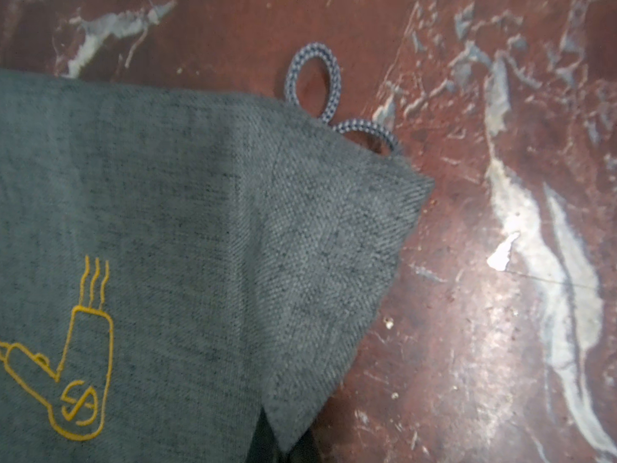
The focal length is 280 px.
Seen from the wrist camera, the drawstring is offset from the fingertips by 1.1 centimetres right.
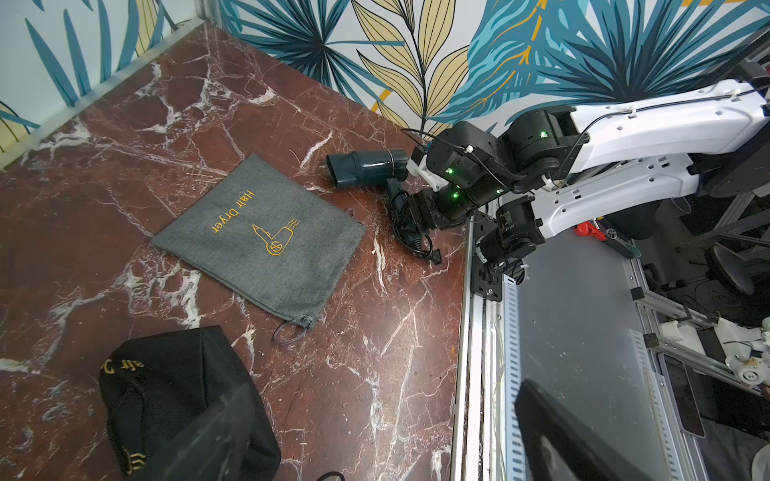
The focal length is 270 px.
Seen from the wrist camera, the grey pouch seen at <260, 234> is offset from the fingertips by 20.1 centimetres left.
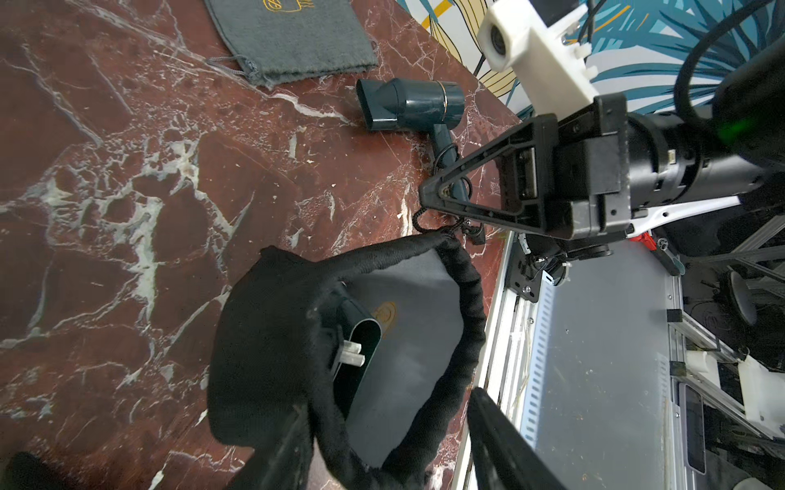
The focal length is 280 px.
Seen from the wrist camera, the grey pouch is offset from the fingertips by 13.8 centimetres left.
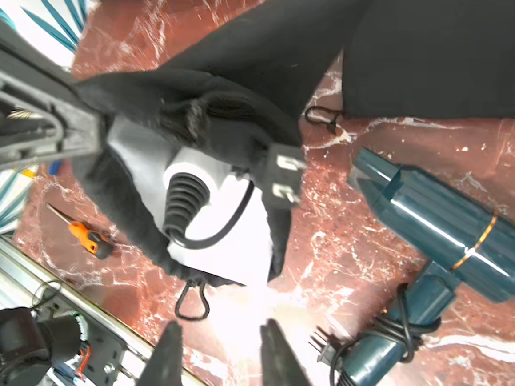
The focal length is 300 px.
Seen from the wrist camera, the teal hair dryer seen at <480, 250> is offset from the fingertips by 21.3 centimetres right.
